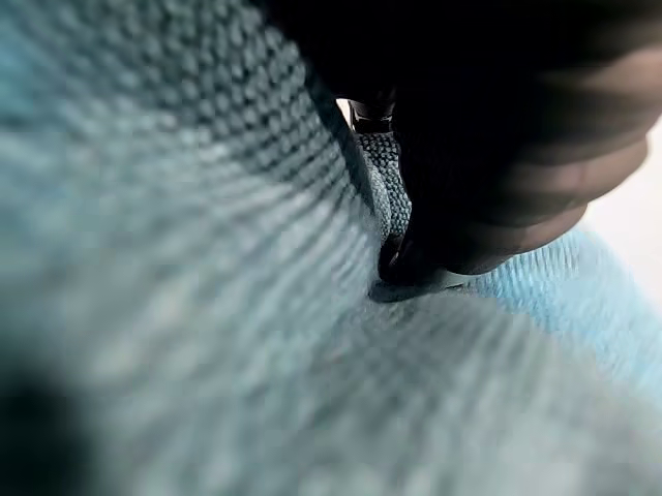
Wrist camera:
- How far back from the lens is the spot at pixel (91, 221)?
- 4.5 centimeters
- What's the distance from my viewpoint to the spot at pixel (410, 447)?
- 5.0 centimeters
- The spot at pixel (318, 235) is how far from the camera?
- 7.4 centimeters
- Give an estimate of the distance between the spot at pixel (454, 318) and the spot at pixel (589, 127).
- 4.0 centimeters
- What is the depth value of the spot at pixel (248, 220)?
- 6.1 centimeters
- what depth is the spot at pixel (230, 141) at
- 6.4 centimeters
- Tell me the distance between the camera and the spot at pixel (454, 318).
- 6.8 centimeters
